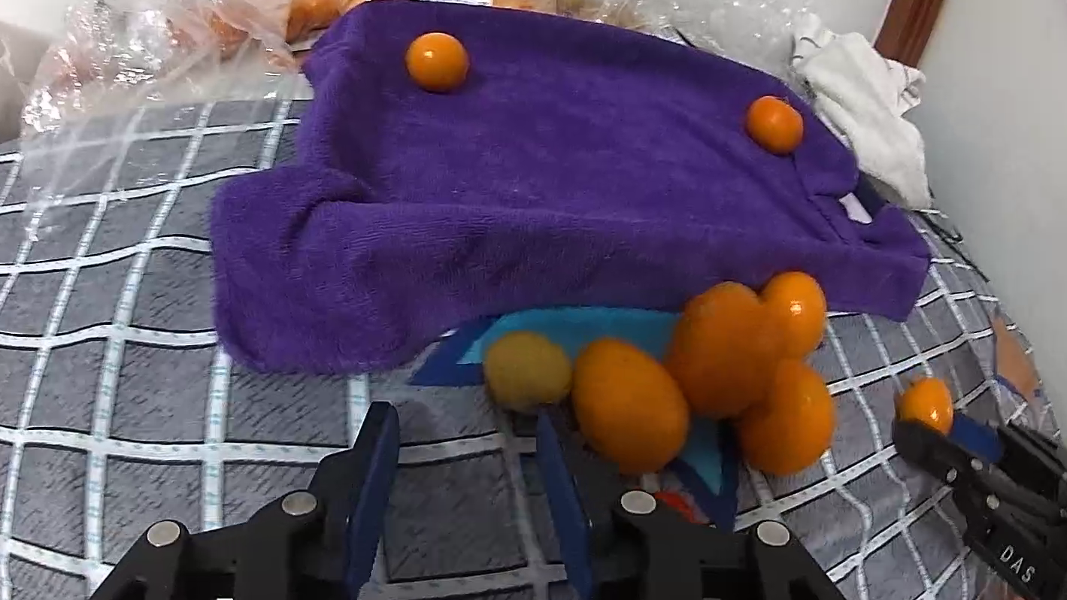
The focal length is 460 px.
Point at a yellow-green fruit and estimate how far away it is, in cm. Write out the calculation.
Position in the image: (526, 368)
Edge pixels: (486, 383), (566, 356)
Size in the image = sqrt((566 - 486)^2 + (383 - 356)^2) = 84 px
Real size: about 2.4 cm
Distance = focal length * real size / size in the image = 460 * 2.4 / 84 = 13.1 cm
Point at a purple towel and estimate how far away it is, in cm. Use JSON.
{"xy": [593, 168], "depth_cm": 20.8}
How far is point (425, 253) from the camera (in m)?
0.127
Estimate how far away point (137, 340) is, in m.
0.126
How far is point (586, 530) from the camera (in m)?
0.072
